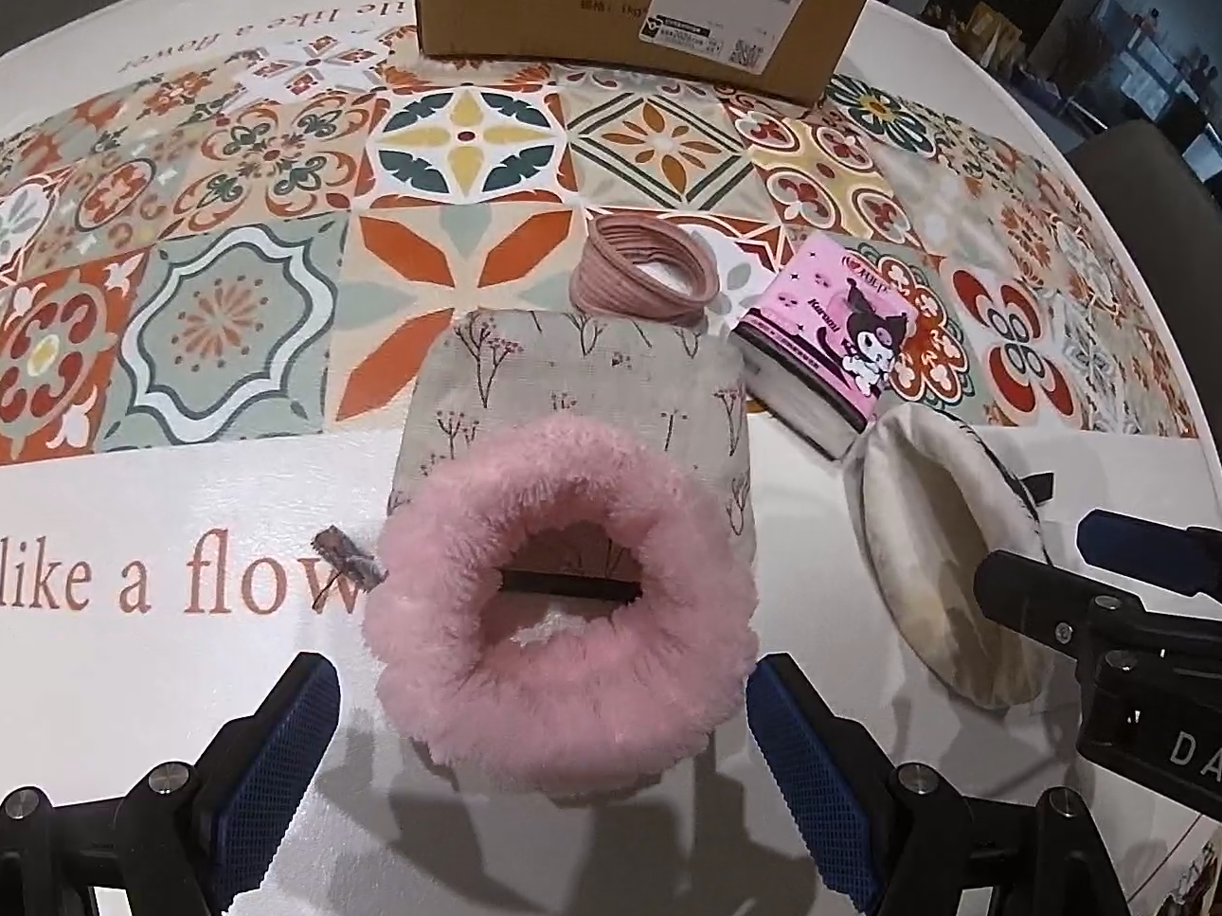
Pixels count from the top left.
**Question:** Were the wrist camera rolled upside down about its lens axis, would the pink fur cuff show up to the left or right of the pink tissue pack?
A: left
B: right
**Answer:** B

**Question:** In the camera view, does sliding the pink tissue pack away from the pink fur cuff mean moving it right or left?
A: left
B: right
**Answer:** B

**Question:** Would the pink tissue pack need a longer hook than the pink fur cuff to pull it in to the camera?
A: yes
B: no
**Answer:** A

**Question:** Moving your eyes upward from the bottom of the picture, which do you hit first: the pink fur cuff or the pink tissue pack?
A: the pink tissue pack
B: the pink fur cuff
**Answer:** B

